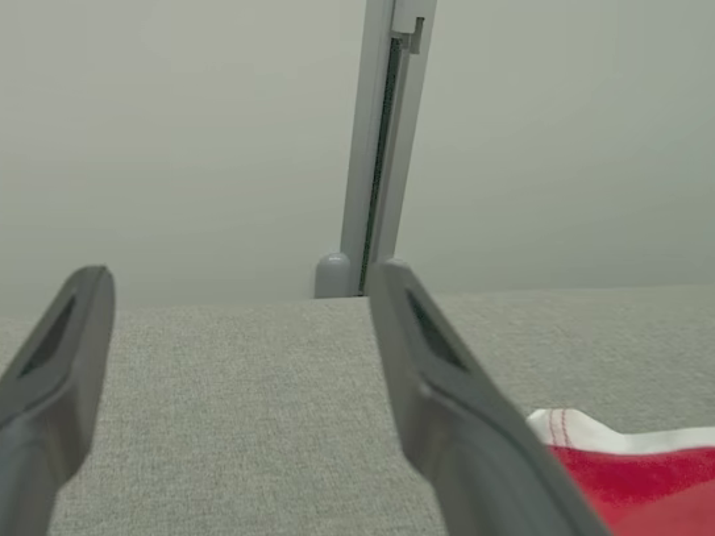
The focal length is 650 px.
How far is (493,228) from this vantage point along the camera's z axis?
77.4cm

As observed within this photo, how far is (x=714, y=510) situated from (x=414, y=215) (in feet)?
1.801

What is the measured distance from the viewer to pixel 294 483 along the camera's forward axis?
0.868ft

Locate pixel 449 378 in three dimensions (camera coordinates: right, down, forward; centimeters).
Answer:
(1.1, 1.4, 8.4)

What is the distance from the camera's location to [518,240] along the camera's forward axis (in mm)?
790

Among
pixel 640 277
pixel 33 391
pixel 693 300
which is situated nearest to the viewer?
pixel 33 391

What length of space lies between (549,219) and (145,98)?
0.474 meters

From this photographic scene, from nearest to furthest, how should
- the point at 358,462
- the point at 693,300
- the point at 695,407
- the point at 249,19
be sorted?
the point at 358,462, the point at 695,407, the point at 693,300, the point at 249,19

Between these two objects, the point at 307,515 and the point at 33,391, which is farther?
the point at 307,515

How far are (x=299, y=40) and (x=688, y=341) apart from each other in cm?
42.2

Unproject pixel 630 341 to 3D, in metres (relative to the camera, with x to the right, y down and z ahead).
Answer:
(0.156, 0.042, 0.405)

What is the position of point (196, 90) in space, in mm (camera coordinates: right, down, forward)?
(-158, -176, 619)

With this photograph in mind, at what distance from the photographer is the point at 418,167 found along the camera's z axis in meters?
0.713

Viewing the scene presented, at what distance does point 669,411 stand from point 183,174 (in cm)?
48.8

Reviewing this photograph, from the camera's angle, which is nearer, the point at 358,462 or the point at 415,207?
the point at 358,462

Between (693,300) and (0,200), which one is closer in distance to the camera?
(693,300)

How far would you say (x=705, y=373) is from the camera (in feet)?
1.237

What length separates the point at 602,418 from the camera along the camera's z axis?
327mm

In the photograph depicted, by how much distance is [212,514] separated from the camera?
246 mm

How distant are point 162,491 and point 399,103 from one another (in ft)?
1.684

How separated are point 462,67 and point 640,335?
35.7 centimetres

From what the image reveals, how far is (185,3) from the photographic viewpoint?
1.900ft

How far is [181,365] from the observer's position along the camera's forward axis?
0.338 metres
